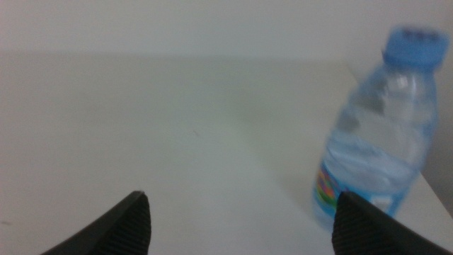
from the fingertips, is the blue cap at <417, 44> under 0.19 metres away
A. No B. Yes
B. Yes

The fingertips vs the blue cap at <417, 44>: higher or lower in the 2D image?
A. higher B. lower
B. lower

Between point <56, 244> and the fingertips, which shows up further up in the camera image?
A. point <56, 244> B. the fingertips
B. the fingertips

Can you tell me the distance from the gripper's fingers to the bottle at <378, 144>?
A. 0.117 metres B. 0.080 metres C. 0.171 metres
A. 0.117 metres

